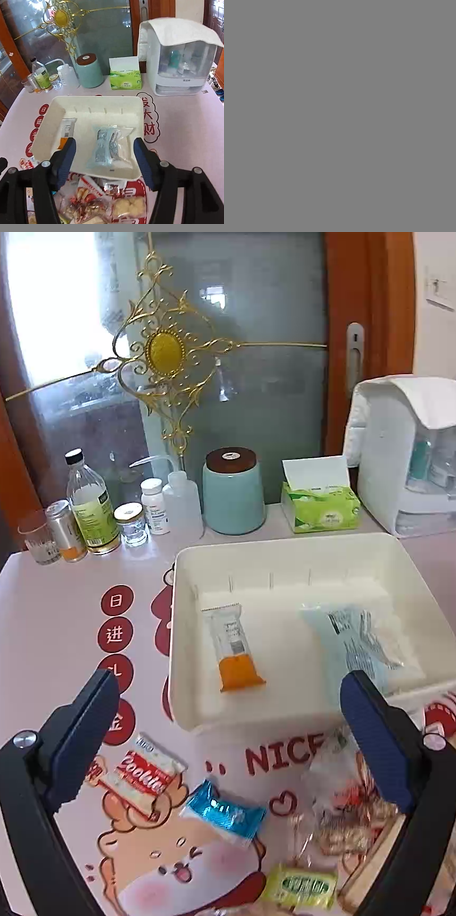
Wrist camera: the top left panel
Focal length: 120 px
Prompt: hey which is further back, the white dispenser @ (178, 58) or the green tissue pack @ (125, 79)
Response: Comparing how far the white dispenser @ (178, 58) and the green tissue pack @ (125, 79) are from the camera, the farther is the green tissue pack.

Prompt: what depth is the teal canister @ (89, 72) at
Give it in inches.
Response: The camera sees the teal canister @ (89, 72) at a depth of 19.1 in.

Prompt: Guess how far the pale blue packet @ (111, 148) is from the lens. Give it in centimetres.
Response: Looking through the camera, the pale blue packet @ (111, 148) is about 32.3 cm away.

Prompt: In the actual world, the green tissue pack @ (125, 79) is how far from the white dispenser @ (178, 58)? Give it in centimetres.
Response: The white dispenser @ (178, 58) lies at a distance from the green tissue pack @ (125, 79) of about 22.3 cm.

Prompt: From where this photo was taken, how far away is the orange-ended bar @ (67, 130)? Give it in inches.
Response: The distance between the lens and the orange-ended bar @ (67, 130) is 16.1 in.

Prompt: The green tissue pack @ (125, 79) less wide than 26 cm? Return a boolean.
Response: true

